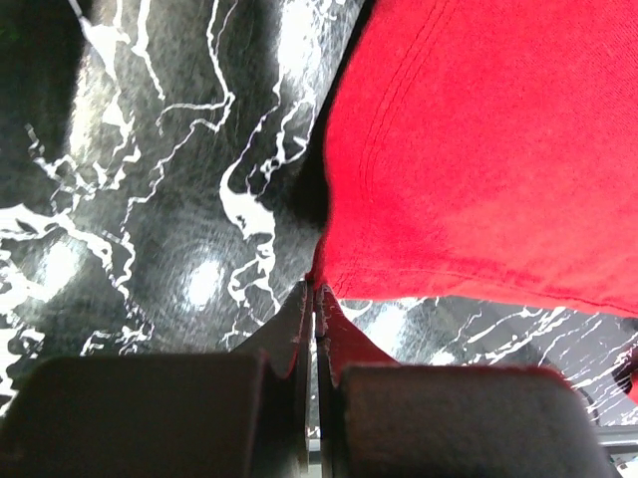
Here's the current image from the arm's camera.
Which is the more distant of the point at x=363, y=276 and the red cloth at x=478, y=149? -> The point at x=363, y=276 lies farther out.
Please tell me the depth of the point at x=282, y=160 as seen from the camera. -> The depth is 5.5 inches.
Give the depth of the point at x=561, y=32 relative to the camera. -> 5.3 inches, roughly.
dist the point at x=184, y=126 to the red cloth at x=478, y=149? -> Estimated: 4.4 inches.
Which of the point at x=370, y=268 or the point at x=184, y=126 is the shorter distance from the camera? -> The point at x=184, y=126 is nearer the lens.
